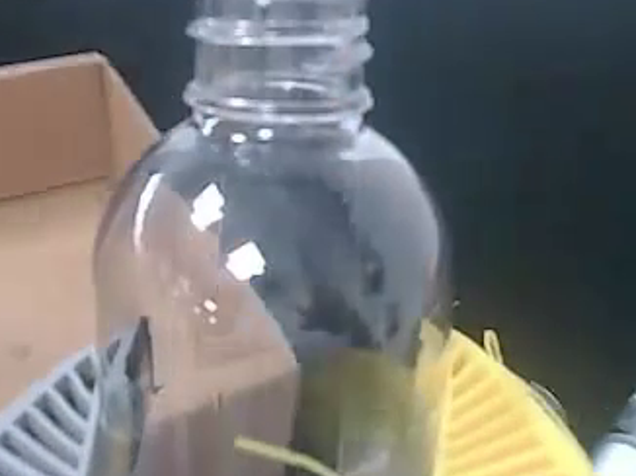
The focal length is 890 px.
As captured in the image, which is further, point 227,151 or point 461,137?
point 461,137

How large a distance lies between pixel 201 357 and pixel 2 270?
0.222 m

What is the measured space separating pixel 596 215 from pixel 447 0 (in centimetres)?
19.2

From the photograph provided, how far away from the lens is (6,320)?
28.1 cm

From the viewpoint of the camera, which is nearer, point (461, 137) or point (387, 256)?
point (387, 256)

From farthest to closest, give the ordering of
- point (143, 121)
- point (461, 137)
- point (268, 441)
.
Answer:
1. point (461, 137)
2. point (143, 121)
3. point (268, 441)

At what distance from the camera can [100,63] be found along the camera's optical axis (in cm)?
29.2

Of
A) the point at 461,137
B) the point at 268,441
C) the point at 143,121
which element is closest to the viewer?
the point at 268,441

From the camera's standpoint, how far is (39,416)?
0.101m

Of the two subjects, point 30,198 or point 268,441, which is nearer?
point 268,441

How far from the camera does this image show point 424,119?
0.405 metres

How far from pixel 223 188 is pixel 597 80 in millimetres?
386

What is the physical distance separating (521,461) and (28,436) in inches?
2.16

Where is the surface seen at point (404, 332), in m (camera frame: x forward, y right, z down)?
(0.099, 0.010, 0.010)

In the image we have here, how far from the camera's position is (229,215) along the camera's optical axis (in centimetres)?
9.4

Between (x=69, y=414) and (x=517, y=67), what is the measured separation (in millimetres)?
385

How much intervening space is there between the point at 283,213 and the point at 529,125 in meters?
0.333

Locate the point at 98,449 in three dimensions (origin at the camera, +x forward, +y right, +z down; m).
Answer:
(0.101, -0.025, 0.024)

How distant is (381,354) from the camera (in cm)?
9.7

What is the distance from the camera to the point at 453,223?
34.9 cm

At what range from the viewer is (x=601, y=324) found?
312 millimetres

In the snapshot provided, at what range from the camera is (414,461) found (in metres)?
0.102

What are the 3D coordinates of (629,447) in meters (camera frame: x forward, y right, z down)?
(0.250, 0.085, 0.057)
